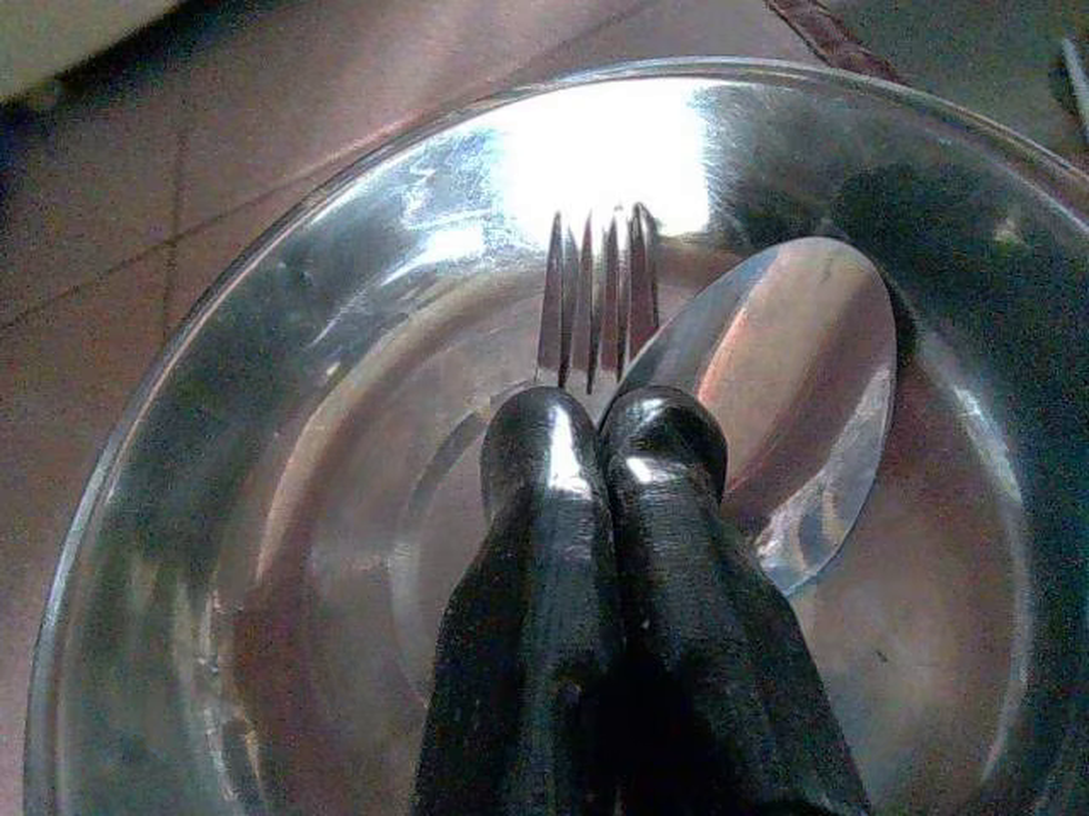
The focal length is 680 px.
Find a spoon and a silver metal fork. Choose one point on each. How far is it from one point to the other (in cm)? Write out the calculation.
Spoon: pixel (792, 385), depth ≈ 10.9 cm
Silver metal fork: pixel (598, 300), depth ≈ 14.2 cm
Offset across the image ≈ 3.4 cm
Depth offset = 14.2 - 10.9 = 3.3 cm
Total distance = sqrt(offset across the image^2 + depth offset^2) = sqrt(3.4^2 + 3.3^2) = 4.7 cm
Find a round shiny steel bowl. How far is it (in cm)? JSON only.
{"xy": [257, 427], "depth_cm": 14.6}
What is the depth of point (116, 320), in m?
0.205
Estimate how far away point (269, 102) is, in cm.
23.0
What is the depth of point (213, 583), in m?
0.133
